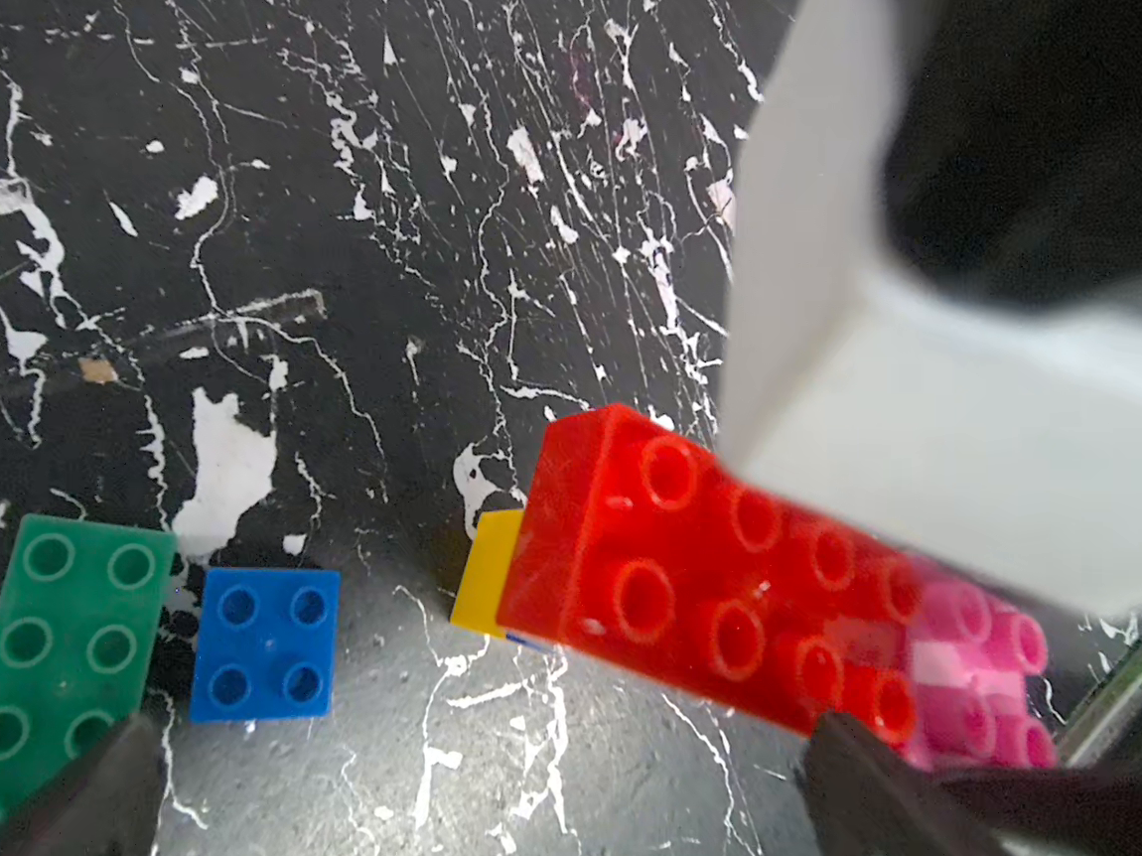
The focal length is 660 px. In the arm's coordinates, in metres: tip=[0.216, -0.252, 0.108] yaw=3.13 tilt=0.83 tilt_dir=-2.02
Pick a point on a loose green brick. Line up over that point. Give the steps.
Loose green brick: pixel (50, 657)
Where the gripper would land: (338, 666)
Gap right in the image ≈ -0.065 m
Gap up in the image ≈ 0.006 m
Image right, in the arm's axes = (cos(yaw), sin(yaw)) = (cos(3.13), sin(3.13)) = (-1.000, 0.012)
Image up, in the arm's axes = (-sin(yaw), cos(yaw)) = (-0.012, -1.000)
Move = gap right × image right + gap up × image up = -0.065 × (-1.000, 0.012) + 0.006 × (-0.012, -1.000) = (0.065, -0.007) m
New position = tip + move = (0.216, -0.252) + (0.065, -0.007) = (0.281, -0.259) m
Distance to move = √(0.065² + (-0.007)²) = 0.065 m
Already lined up (within 0.02 m)? 0.065 ≥ 0.02, so no
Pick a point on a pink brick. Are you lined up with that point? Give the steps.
Pink brick: pixel (983, 677)
Where the gripper would land: (338, 666)
Gap right in the image ≈ 0.076 m
Gap up in the image ≈ 0.008 m
Image right, in the arm's axes = (cos(yaw), sin(yaw)) = (cos(3.13), sin(3.13)) = (-1.000, 0.012)
Image up, in the arm's axes = (-sin(yaw), cos(yaw)) = (-0.012, -1.000)
Move = gap right × image right + gap up × image up = 0.076 × (-1.000, 0.012) + 0.008 × (-0.012, -1.000) = (-0.076, -0.007) m
New position = tip + move = (0.216, -0.252) + (-0.076, -0.007) = (0.140, -0.259) m
Distance to move = √((-0.076)² + (-0.007)²) = 0.076 m
Lined up (within 0.02 m)? 0.076 ≥ 0.02, so no
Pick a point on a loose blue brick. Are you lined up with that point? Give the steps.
Loose blue brick: pixel (268, 647)
Where the gripper would land: (338, 666)
Gap right in the image ≈ -0.021 m
Gap up in the image ≈ 0.007 m
Image right, in the arm's axes = (cos(yaw), sin(yaw)) = (cos(3.13), sin(3.13)) = (-1.000, 0.012)
Image up, in the arm's axes = (-sin(yaw), cos(yaw)) = (-0.012, -1.000)
Move = gap right × image right + gap up × image up = -0.021 × (-1.000, 0.012) + 0.007 × (-0.012, -1.000) = (0.021, -0.007) m
New position = tip + move = (0.216, -0.252) + (0.021, -0.007) = (0.237, -0.259) m
Distance to move = √(0.021² + (-0.007)²) = 0.022 m
Lined up (within 0.02 m)? 0.022 ≥ 0.02, so no
